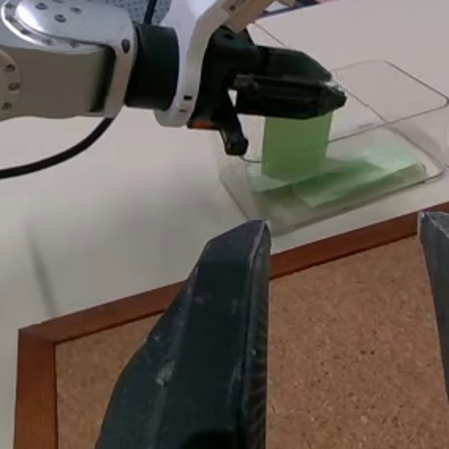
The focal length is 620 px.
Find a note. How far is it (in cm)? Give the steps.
Position in the image: (298, 143)
Edge pixels: (263, 146), (328, 146)
Apparent size = 328 - 263 = 65 px
Physical size ≈ 4.4 cm
Depth = focal length × physical size / apparent size = 620 × 4.4 / 65 = 42.0 cm
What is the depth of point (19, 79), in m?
0.286
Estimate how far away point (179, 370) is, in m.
0.064
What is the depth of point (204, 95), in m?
0.343
